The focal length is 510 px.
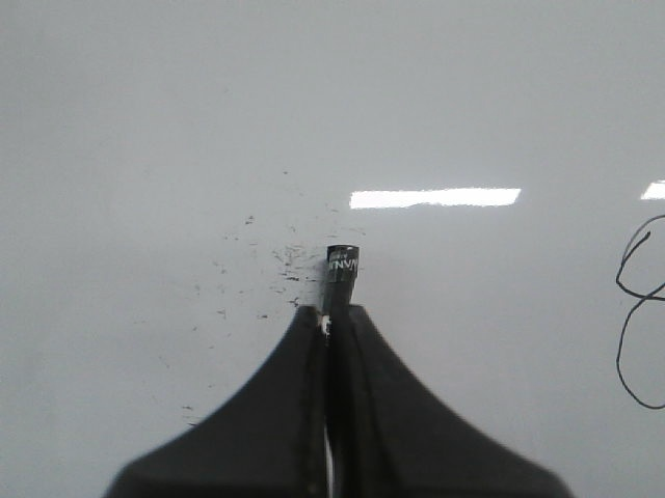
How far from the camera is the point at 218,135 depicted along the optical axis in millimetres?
354

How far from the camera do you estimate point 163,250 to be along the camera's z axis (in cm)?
35.3

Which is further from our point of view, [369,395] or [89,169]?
[89,169]

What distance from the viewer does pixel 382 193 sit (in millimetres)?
358

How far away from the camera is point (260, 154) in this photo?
355 millimetres

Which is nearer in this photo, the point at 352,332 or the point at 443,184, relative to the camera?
the point at 352,332

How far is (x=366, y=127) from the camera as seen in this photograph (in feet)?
1.170

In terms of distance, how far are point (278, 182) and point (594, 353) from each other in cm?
25.7

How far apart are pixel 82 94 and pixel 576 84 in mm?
343

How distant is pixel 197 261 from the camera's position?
0.354 meters

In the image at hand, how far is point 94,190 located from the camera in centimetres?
35.3

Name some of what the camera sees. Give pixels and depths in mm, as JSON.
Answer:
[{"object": "black marker", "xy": [339, 273], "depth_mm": 354}, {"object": "whiteboard", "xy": [157, 105], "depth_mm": 353}]

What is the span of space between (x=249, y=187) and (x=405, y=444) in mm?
302

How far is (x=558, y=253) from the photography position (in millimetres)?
367

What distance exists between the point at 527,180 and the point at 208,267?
232 millimetres

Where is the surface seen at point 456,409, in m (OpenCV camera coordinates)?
(0.089, 0.132, 0.370)

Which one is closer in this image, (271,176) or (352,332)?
(352,332)

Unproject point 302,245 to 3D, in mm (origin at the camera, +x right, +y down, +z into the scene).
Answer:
(-21, 14, 356)
